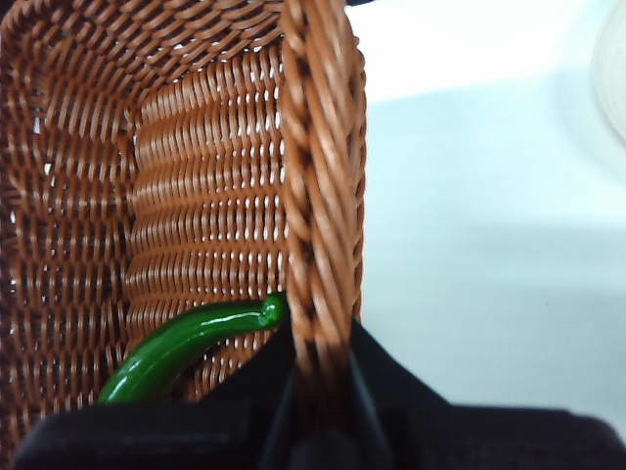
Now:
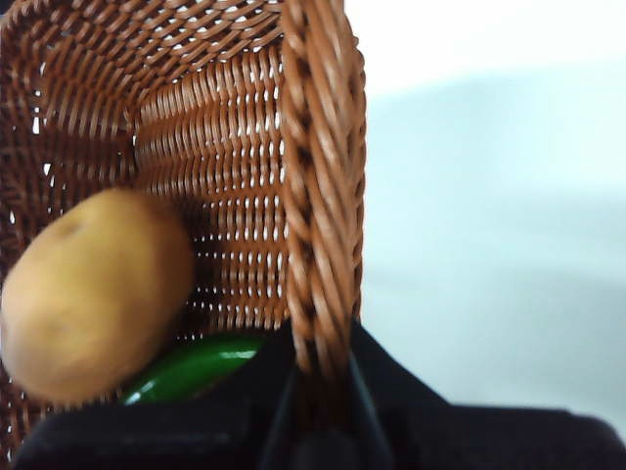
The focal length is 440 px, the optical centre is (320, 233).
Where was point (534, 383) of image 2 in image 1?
hidden
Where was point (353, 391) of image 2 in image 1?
on the gripper
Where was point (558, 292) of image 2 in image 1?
hidden
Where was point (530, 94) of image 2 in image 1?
hidden
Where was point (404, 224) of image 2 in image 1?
hidden
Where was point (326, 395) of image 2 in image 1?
on the gripper
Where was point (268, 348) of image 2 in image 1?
on the gripper
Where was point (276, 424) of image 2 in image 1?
on the gripper
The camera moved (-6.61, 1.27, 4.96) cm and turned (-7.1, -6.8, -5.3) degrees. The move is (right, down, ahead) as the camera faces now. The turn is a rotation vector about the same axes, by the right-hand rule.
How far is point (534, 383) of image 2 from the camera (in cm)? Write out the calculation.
In image 1: hidden, so can't triangulate
Depth ~ 24.7 cm
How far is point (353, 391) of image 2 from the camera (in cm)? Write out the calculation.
In image 1: it moves with the camera, so can't triangulate
Depth ~ 9.1 cm
